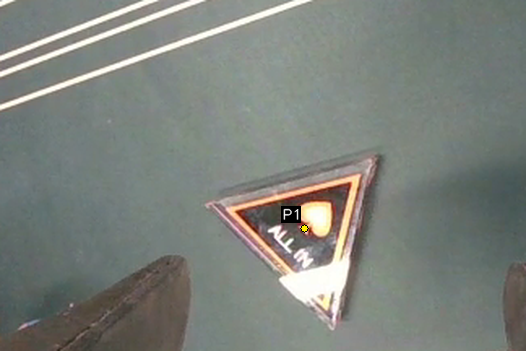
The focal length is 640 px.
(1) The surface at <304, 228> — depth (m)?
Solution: 0.247
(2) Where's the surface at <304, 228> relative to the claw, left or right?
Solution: left
